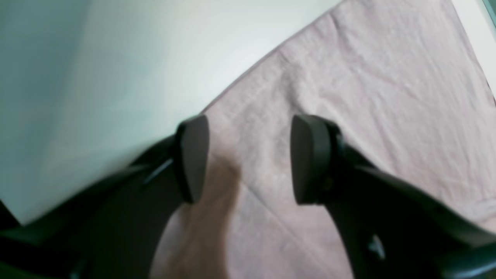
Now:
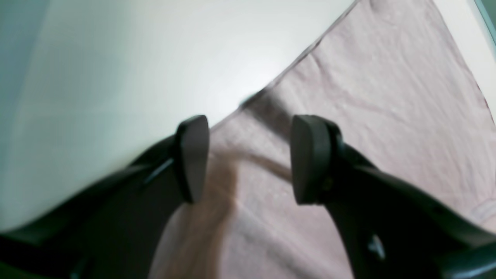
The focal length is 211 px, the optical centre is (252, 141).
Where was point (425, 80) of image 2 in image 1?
[439, 64]
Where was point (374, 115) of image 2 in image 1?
[388, 86]
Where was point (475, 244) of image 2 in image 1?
on the gripper
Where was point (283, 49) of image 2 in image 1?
[305, 5]
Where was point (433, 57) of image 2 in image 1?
[448, 44]
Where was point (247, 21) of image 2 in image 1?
out of view
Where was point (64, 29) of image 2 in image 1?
out of view
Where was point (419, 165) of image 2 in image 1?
[428, 144]
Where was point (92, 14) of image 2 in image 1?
out of view
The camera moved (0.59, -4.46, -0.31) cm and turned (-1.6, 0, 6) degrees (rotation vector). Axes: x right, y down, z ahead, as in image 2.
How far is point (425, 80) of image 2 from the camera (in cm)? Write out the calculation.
Match in image 1: (439, 64)
Lens distortion: small
Without the rotation = (439, 64) rotated by (1.6, 0, -6) degrees = (432, 38)
Disparity in y = 38 − 80 = -42 px
Pixels from centre = 38 − 141 = -103 px
Depth = (focal length × move down − pixels from centre × move ahead) ÷ disparity = (211 × (-4.46) − (-103) × (-0.31)) ÷ (-42) = (-941.06 − 31.93) ÷ (-42) = -972.99 ÷ (-42) = 23.2 cm
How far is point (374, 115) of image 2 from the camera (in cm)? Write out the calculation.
Match in image 1: (388, 86)
Lens distortion: small
Without the rotation = (388, 86) rotated by (1.6, 0, -6) degrees = (382, 66)
Disparity in y = 66 − 115 = -49 px
Pixels from centre = 66 − 141 = -75 px
Depth = (focal length × move down − pixels from centre × move ahead) ÷ disparity = (211 × (-4.46) − (-75) × (-0.31)) ÷ (-49) = (-941.06 − 23.25) ÷ (-49) = -964.31 ÷ (-49) = 19.7 cm
